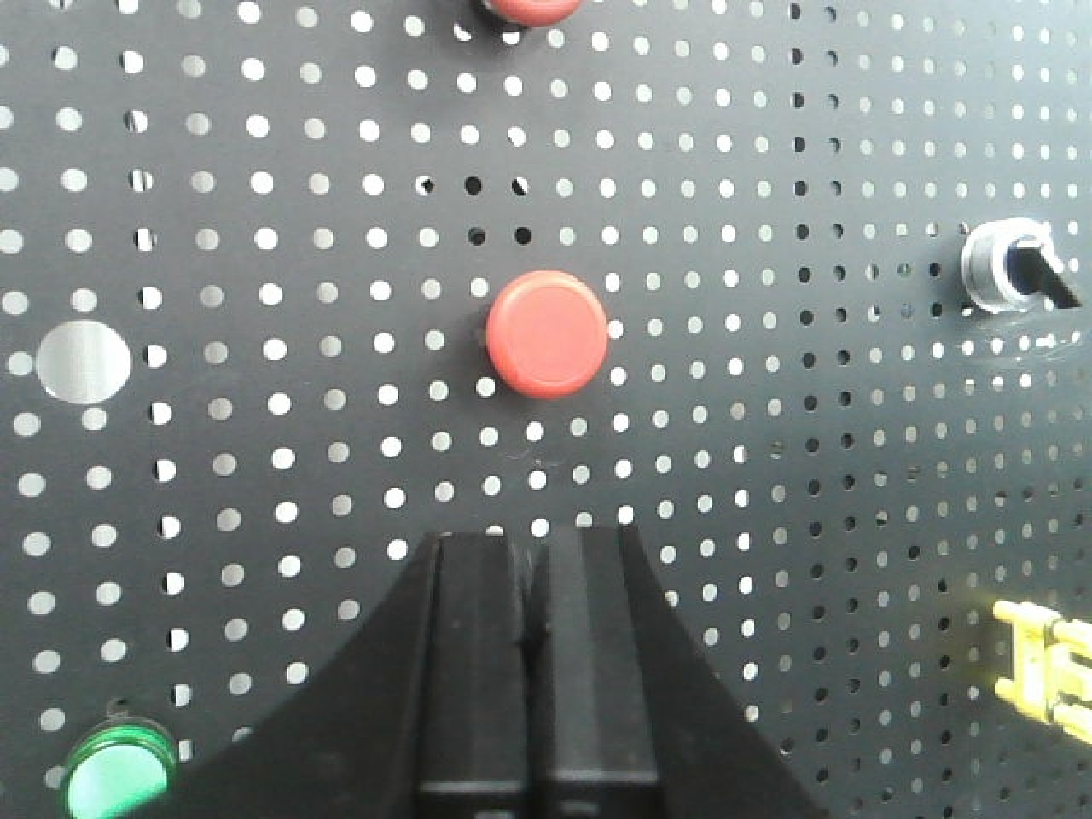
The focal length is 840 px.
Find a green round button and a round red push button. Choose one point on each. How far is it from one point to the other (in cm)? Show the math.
Green round button: pixel (123, 766), depth ≈ 21.8 cm
Round red push button: pixel (548, 319), depth ≈ 24.6 cm
Offset across the image ≈ 16.1 cm
Depth offset = 24.6 - 21.8 = 2.8 cm
Total distance = sqrt(offset across the image^2 + depth offset^2) = sqrt(16.1^2 + 2.8^2) = 16.3 cm
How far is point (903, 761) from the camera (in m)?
0.344
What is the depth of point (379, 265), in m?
0.250
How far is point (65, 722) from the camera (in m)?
0.225
